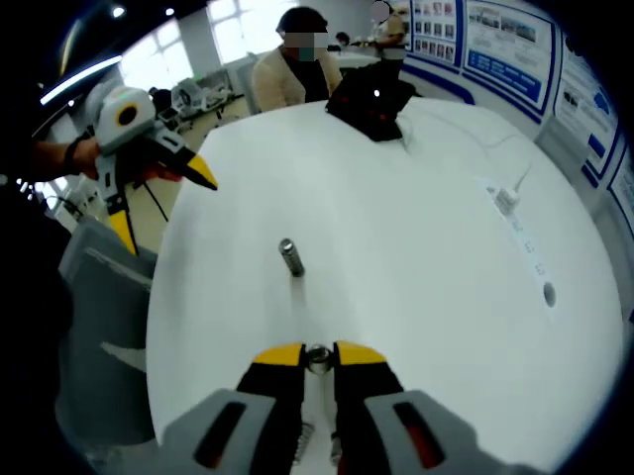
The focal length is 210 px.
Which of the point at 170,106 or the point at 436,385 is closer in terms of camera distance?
the point at 436,385

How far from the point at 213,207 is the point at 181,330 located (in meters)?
0.200

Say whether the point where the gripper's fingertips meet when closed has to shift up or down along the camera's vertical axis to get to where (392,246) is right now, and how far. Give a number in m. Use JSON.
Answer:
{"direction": "up", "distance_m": 0.060}

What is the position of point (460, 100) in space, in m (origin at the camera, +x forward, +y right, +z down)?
(1.627, 1.692, -1.758)

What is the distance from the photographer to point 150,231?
144.6cm

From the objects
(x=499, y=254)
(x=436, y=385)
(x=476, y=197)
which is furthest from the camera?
(x=476, y=197)

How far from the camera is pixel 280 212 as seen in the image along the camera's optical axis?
28.2 centimetres

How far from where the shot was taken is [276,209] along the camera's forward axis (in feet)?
0.941

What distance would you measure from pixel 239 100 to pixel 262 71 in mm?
3413

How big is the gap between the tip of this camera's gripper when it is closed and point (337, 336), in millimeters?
69

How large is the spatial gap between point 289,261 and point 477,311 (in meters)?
0.217

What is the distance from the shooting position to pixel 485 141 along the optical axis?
0.371 m

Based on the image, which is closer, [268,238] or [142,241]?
[268,238]

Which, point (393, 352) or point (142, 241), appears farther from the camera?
point (142, 241)

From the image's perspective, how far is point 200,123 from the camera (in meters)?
2.720

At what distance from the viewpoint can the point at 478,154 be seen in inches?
13.07

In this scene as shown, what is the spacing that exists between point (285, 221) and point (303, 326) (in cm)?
13.9

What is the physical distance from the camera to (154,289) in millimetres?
233

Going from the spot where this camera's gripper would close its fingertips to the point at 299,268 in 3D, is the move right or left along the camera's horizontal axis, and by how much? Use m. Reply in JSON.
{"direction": "left", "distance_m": 0.026}

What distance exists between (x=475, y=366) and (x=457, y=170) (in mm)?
320

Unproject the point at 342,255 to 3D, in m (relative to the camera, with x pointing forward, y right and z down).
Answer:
(0.236, 0.025, 0.012)

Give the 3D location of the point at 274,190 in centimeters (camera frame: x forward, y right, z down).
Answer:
(31.0, -7.1, -8.5)

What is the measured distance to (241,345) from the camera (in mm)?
189

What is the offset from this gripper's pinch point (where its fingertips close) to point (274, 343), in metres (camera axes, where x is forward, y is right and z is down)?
(0.063, -0.050, 0.038)

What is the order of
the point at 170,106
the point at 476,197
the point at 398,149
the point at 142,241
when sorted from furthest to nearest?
the point at 170,106 → the point at 142,241 → the point at 398,149 → the point at 476,197

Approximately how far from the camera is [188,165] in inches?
7.09

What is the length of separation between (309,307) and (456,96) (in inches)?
114.97
